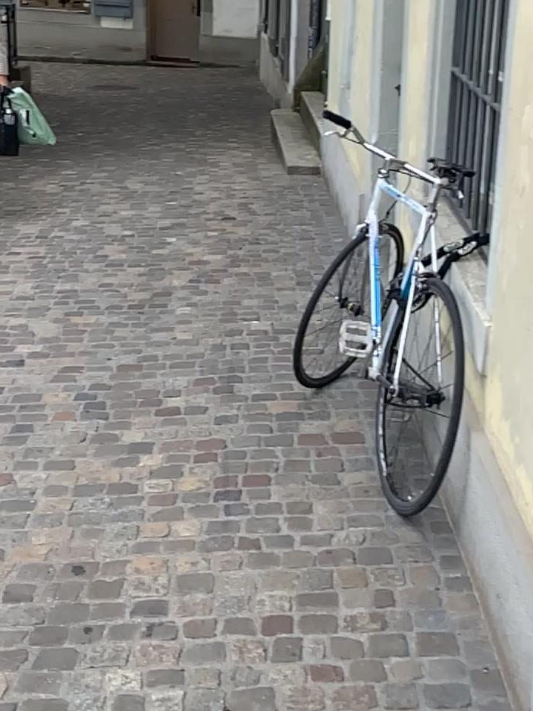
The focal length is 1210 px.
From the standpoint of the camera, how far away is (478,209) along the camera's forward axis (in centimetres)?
378

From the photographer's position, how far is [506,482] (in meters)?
2.73

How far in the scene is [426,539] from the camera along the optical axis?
10.9 ft

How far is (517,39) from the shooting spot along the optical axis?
2.64m

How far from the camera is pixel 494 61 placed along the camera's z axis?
3604 millimetres

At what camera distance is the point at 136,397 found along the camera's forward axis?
4.37 m

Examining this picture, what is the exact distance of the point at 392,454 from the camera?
3.61 metres

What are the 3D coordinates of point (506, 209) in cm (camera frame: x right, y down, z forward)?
(55, -33, 274)

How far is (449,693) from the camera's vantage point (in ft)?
8.65

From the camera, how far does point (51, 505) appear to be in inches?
139

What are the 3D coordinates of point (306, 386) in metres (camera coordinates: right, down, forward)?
(0.15, 0.11, 4.45)

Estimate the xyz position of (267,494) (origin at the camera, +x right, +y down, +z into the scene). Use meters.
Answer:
(0.00, 0.40, 3.59)
